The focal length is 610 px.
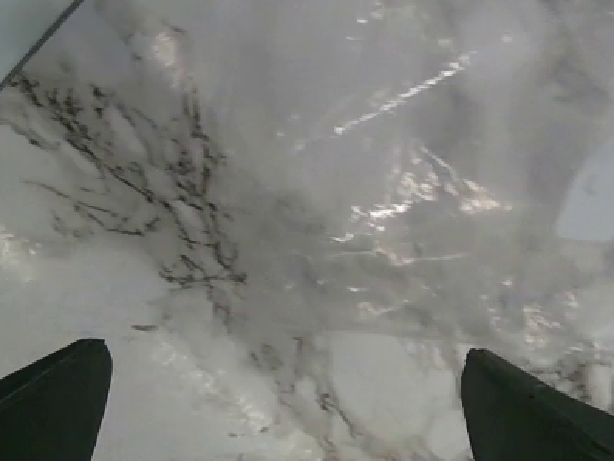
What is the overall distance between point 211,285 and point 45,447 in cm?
12.7

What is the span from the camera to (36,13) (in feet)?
0.639

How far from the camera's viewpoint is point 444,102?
0.240 metres

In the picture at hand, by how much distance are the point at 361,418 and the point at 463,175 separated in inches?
4.70

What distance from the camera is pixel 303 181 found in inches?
9.18

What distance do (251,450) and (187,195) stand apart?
121 millimetres

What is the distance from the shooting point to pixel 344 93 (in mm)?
227

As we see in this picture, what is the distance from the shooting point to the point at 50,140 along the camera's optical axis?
20.3 centimetres

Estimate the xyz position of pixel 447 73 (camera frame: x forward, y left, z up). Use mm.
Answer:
(237, -54, 59)

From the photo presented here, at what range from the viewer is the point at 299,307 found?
0.249 m

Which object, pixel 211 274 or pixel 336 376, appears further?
pixel 336 376

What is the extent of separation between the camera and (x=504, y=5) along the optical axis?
23.5cm

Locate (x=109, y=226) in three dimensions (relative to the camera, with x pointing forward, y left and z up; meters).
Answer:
(0.217, 0.071, 0.001)

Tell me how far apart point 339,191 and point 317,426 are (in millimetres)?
110

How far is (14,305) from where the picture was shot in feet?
0.708

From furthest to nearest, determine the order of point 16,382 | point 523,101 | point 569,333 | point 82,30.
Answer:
point 569,333 > point 523,101 > point 82,30 > point 16,382

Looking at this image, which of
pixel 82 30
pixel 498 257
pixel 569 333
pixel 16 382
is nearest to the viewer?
pixel 16 382

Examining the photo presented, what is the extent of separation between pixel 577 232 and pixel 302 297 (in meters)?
0.133

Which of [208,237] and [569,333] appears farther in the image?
[569,333]

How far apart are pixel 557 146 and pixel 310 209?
4.40 inches

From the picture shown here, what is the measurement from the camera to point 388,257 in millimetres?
255

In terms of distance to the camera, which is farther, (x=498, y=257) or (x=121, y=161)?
(x=498, y=257)

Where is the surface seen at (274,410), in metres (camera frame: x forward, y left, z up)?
(0.262, 0.014, -0.080)
